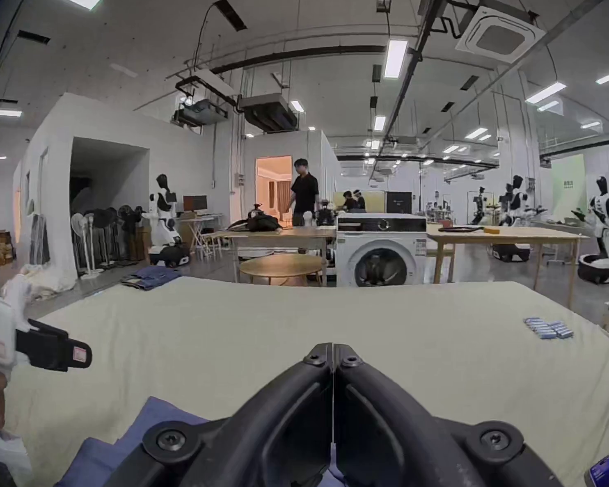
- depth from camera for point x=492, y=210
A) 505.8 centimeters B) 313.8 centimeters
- A
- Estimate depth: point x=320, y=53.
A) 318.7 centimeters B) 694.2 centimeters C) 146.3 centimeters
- A
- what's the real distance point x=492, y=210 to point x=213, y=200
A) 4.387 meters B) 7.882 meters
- B
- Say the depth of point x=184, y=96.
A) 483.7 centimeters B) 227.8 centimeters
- A
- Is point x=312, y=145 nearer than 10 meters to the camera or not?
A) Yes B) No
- A
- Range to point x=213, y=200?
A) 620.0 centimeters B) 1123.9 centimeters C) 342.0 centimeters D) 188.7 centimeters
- A
